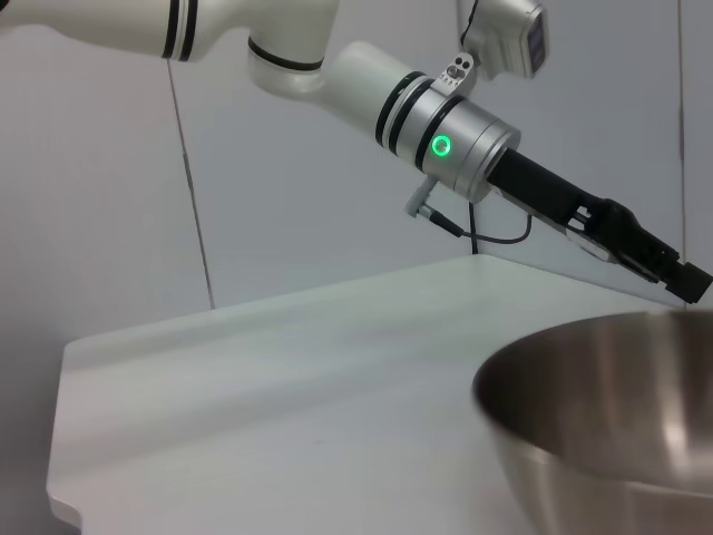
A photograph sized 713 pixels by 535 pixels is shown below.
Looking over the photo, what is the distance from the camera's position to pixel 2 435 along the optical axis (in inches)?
32.48

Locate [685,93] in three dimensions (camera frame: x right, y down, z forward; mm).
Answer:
(298, -163, 631)

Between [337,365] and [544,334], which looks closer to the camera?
[544,334]

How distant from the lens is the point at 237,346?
747 mm

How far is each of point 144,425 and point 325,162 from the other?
1.522ft

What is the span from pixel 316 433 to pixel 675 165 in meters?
0.429

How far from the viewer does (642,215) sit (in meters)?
0.713

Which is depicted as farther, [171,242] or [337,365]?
[171,242]

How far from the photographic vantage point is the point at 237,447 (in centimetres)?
51.0

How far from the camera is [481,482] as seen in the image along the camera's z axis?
16.92 inches

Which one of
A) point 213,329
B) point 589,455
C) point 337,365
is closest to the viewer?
point 589,455

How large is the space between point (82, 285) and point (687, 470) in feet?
2.288

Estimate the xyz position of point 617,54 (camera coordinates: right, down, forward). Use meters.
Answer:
(0.258, -0.219, 0.694)

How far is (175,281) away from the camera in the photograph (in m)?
0.877

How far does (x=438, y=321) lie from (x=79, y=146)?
466 mm

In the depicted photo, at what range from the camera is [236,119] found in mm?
861

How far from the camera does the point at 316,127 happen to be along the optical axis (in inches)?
35.51
